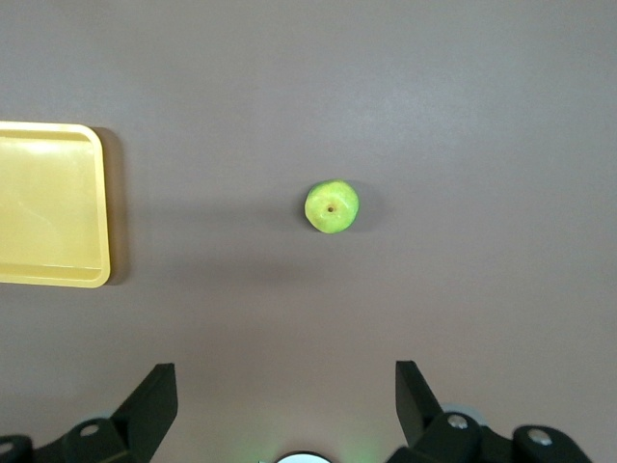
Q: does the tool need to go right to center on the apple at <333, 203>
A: yes
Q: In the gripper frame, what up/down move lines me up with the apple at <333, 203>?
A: Go 6 cm up.
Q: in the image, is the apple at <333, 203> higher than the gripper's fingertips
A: Yes.
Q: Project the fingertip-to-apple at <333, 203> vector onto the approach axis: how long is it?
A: Still 36 cm.
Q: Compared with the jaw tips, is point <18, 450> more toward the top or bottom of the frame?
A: Point <18, 450> is closer to the bottom edge than the jaw tips.
